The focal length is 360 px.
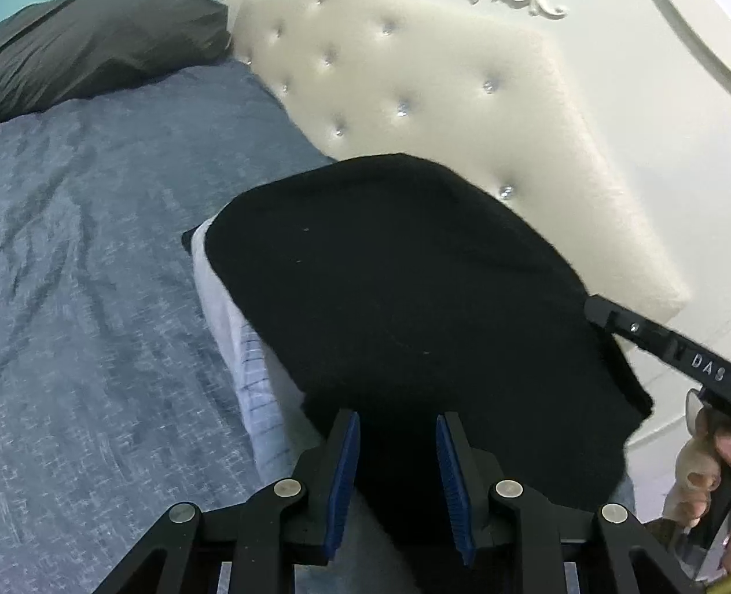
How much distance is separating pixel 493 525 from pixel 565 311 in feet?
0.557

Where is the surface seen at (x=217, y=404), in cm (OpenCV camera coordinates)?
(-13.0, 9.0, 28.1)

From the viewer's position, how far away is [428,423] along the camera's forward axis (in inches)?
5.39

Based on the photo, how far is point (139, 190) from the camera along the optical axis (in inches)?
15.92

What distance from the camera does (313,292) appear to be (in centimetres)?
18.0

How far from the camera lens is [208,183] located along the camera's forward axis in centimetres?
45.3

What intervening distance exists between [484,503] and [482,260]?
16.0 cm

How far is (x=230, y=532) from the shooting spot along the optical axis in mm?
62

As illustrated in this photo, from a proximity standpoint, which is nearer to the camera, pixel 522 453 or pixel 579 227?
pixel 522 453

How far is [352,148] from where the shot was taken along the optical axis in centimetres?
55.1

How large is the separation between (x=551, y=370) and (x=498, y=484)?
0.120 m

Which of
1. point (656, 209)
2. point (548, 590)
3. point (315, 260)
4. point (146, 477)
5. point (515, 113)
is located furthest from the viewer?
point (515, 113)

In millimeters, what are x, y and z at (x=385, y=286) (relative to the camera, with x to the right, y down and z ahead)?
(10, -5, 181)

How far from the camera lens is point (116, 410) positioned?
0.242 meters

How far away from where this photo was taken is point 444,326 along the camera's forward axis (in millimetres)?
172

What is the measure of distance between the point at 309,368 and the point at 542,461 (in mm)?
116

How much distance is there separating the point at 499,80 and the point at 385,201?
28.0cm

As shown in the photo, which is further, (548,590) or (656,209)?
(656,209)

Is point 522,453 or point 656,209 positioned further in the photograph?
point 656,209

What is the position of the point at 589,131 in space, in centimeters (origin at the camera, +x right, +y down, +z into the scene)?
(24.2, -19.1, 30.7)

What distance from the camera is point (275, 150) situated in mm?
547

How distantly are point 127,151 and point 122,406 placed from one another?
41.3 centimetres

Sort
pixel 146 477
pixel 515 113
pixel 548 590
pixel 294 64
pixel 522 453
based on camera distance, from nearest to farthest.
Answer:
pixel 548 590 < pixel 522 453 < pixel 146 477 < pixel 515 113 < pixel 294 64
